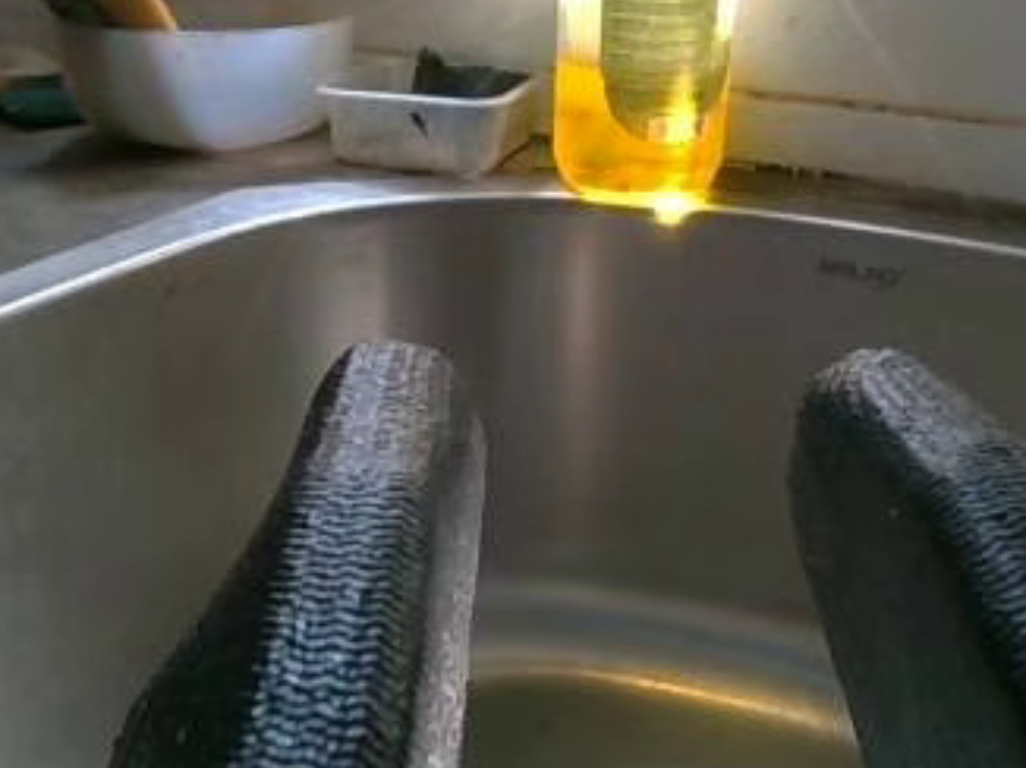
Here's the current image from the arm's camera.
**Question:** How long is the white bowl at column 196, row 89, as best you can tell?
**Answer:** About 10.7 centimetres

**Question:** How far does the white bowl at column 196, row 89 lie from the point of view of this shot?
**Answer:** About 52.3 centimetres

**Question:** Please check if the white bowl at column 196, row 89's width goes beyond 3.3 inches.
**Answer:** No

